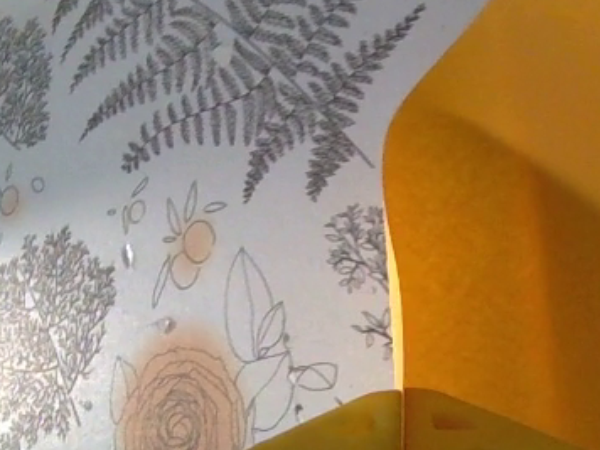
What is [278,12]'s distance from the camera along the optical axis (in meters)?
0.165

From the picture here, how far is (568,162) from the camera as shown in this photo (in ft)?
0.374

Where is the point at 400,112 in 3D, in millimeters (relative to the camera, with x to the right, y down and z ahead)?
(21, -24, 138)

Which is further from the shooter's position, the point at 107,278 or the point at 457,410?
the point at 107,278

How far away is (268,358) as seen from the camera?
0.151 m

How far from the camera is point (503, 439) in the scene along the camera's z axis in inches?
2.92

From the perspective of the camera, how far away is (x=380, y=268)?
5.43 inches

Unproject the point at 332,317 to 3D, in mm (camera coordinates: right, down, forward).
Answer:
(7, 20, 143)

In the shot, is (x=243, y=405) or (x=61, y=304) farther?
(x=61, y=304)

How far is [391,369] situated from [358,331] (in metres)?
0.011

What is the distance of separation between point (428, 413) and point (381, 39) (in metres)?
0.091

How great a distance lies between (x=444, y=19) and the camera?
137mm

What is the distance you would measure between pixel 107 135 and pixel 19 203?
0.040 metres

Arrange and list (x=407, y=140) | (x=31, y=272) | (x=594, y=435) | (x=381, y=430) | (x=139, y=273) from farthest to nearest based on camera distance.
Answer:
1. (x=31, y=272)
2. (x=139, y=273)
3. (x=407, y=140)
4. (x=594, y=435)
5. (x=381, y=430)

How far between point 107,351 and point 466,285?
0.104 meters

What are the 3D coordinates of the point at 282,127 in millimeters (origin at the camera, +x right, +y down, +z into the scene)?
(-4, -23, 159)

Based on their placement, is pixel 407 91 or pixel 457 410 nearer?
pixel 457 410

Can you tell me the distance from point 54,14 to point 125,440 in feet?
0.446

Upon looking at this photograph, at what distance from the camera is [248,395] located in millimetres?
153

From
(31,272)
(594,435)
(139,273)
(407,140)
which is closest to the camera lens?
(594,435)

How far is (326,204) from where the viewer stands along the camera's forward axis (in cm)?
14.8

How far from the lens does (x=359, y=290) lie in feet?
0.459

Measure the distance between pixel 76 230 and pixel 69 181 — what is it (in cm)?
1.6
